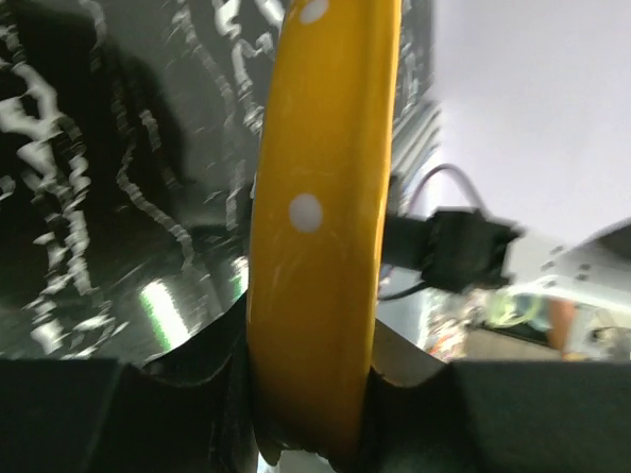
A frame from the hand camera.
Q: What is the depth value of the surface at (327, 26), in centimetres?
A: 7.4 cm
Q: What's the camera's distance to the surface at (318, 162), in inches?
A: 2.8 in
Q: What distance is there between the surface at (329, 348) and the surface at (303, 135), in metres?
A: 0.037 m
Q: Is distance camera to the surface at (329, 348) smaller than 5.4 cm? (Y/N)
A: N
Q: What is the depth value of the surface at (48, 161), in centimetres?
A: 16.0 cm
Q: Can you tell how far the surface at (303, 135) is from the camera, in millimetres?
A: 72 mm
